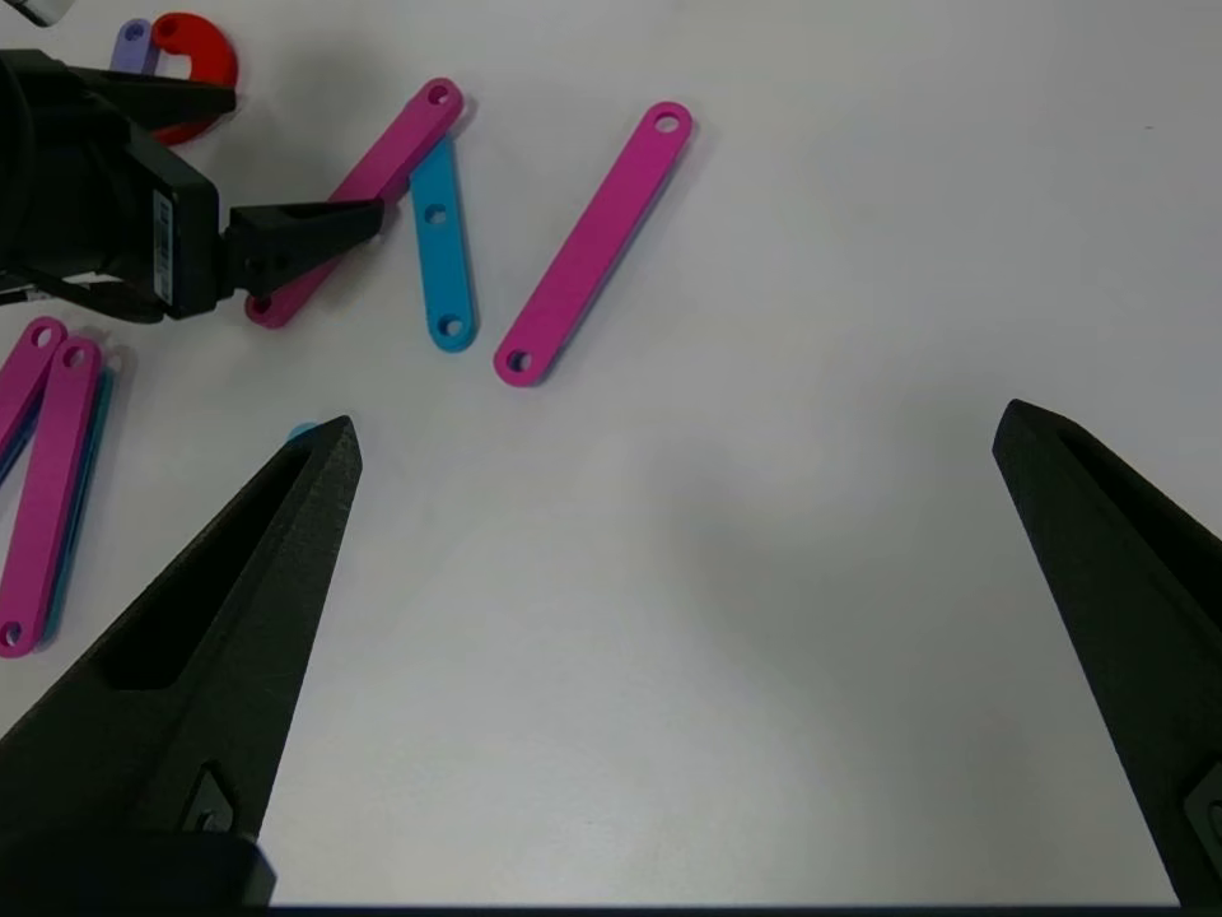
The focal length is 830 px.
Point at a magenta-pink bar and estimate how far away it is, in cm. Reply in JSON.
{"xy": [74, 373], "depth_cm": 33.6}
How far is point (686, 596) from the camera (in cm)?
28.9
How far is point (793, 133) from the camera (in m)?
0.330
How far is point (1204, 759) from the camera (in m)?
0.077
